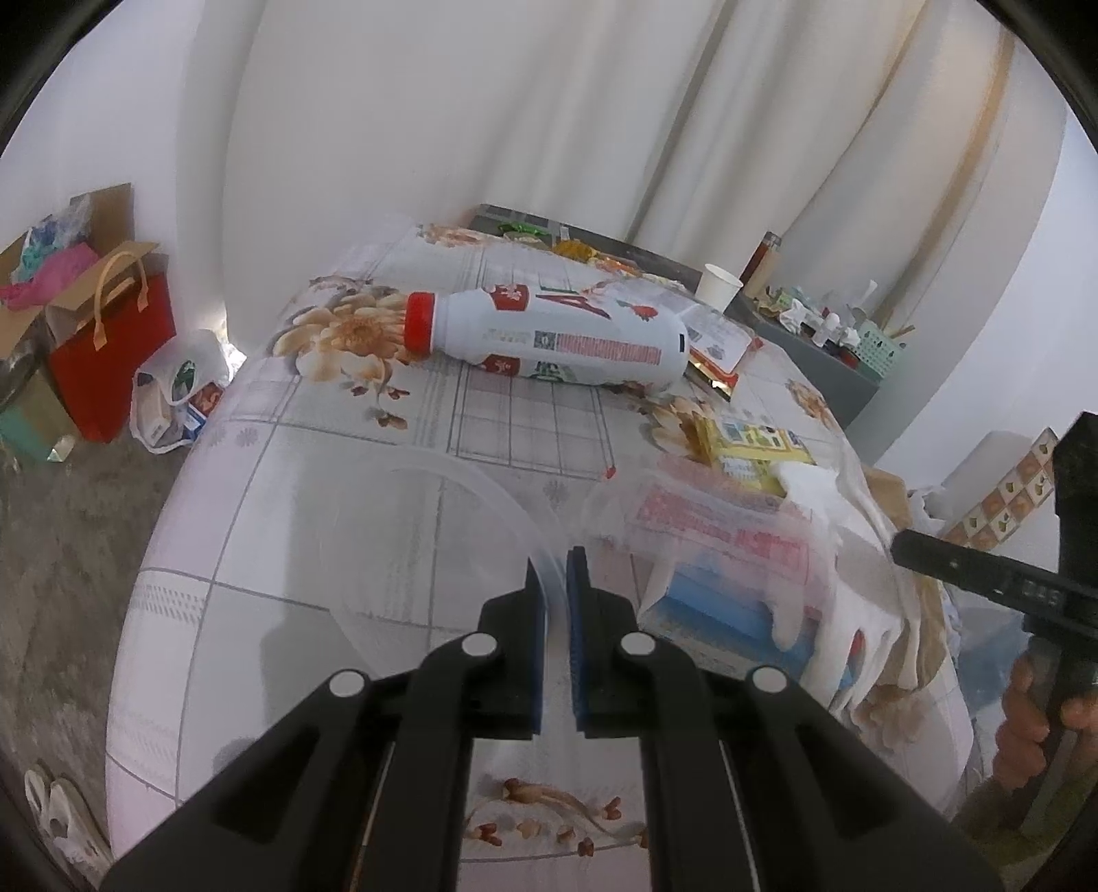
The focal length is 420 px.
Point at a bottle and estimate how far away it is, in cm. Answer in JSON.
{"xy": [600, 335], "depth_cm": 26.9}
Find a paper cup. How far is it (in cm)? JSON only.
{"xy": [718, 286], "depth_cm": 61.4}
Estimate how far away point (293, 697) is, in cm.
12.1
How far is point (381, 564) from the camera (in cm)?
17.3
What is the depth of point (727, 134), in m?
0.68
